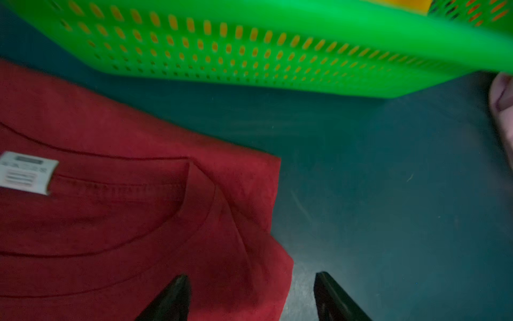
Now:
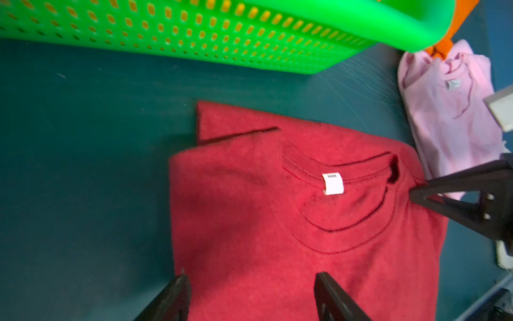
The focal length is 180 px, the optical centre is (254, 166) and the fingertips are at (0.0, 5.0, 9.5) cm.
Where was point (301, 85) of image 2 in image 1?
[378, 109]
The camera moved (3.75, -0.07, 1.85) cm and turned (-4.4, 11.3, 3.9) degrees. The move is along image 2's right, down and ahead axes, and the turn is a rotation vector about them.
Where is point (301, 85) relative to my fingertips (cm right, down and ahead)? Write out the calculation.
Same point in image 1: (378, 109)
Lens distortion: small
With the camera's turn undone = (378, 109) rotated by (4.4, -11.3, -3.9) degrees = (330, 94)
Disparity in x = 330 - 301 = 29 px
Pixels from centre = 330 - 254 = 76 px
Depth = (focal length × move right - pixels from centre × move ahead) / disparity = (180 × 3.75 - 76 × 1.85) / 29 = (675 - 140.6) / 29 = 534.4 / 29 = 18.4 cm
Right of the camera ≈ 4.8 cm
Down from the camera ≈ -7.8 cm
From the fingertips = (right, down, depth) - fingertips = (4.8, -7.8, 18.4) - (0.0, 5.0, 9.5) = (4.8, -12.8, 8.9) cm
Between the fingers? no
